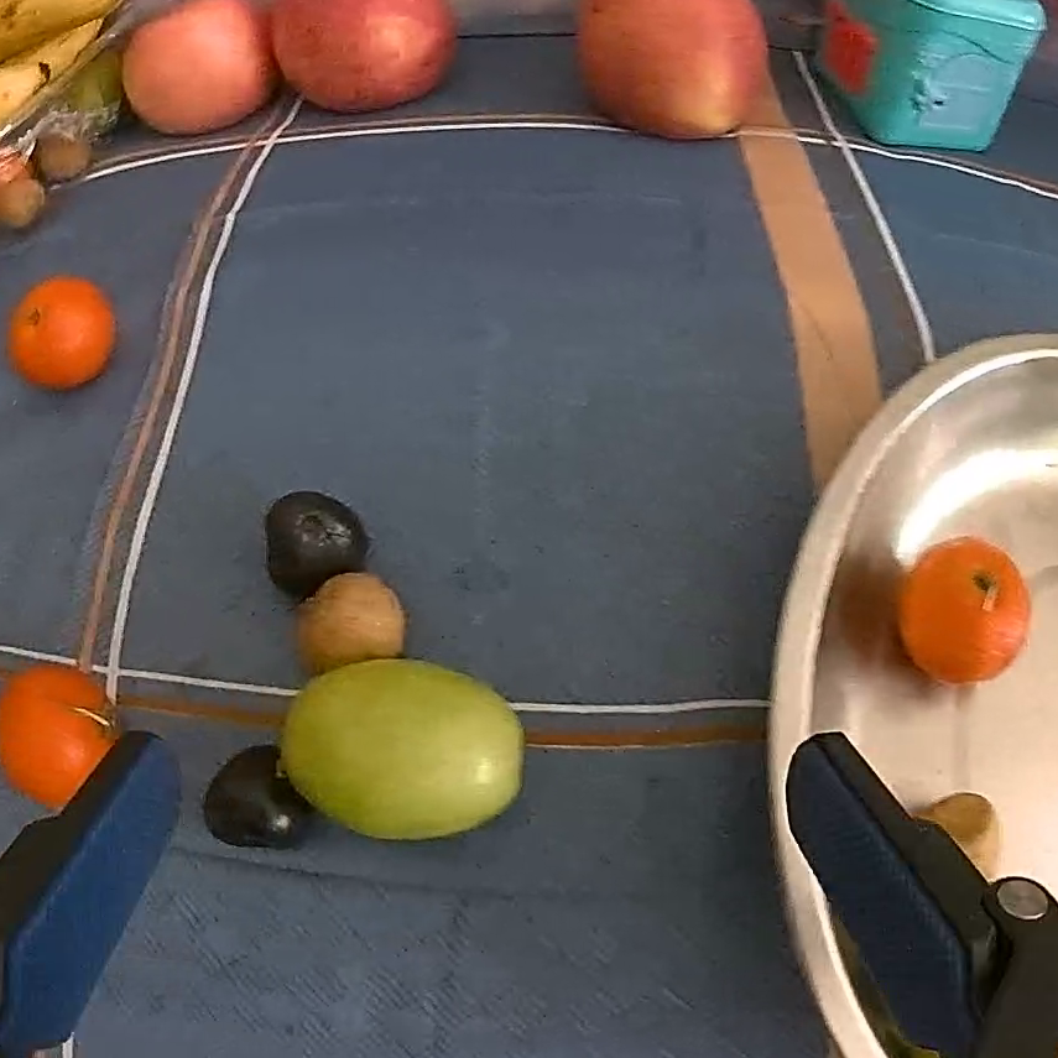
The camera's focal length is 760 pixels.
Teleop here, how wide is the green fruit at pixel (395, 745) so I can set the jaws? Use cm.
5.0 cm

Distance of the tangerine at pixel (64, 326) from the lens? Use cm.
21.4 cm

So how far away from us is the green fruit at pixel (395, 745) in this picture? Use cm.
14.3 cm

